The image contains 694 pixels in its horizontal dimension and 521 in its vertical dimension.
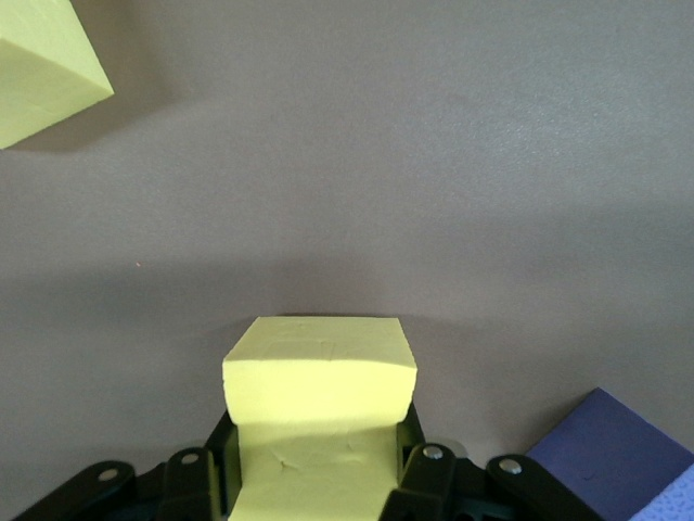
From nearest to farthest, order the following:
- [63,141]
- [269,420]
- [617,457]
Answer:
[269,420]
[617,457]
[63,141]

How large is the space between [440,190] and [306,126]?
0.221ft

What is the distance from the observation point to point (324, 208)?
19.3 centimetres

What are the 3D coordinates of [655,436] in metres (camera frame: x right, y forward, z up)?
(0.119, 0.161, -0.068)

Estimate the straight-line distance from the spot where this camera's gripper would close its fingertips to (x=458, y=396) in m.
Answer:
0.075

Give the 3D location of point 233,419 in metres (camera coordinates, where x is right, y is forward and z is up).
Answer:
(-0.036, 0.130, -0.049)

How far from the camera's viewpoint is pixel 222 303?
0.199 meters

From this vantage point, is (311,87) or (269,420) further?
(311,87)

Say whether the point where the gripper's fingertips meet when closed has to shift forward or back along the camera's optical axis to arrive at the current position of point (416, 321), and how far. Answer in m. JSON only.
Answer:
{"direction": "forward", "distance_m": 0.035}

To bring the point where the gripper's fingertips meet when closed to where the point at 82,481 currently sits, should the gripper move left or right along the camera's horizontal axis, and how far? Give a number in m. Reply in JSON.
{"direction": "left", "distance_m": 0.055}

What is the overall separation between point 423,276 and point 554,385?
0.084 meters

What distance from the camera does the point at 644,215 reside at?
0.191 meters

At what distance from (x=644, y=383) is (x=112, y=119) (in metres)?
0.279

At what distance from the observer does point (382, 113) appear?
0.187 m

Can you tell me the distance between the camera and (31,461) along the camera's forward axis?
211mm

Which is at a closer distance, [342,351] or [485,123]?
[342,351]

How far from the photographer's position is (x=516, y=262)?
194 mm

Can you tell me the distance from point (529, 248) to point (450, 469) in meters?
0.120

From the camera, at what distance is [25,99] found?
16.3 cm

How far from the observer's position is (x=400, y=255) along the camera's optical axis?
7.67 inches

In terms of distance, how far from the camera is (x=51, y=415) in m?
0.208

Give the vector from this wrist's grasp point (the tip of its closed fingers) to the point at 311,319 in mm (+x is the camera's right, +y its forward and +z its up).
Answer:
(-5, 13, 36)

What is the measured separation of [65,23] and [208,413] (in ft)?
0.597

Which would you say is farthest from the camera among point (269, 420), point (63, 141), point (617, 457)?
point (63, 141)

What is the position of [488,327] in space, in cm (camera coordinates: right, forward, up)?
(6.6, 19.8, -3.1)

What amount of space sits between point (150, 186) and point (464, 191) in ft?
0.475

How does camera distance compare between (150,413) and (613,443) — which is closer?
(613,443)
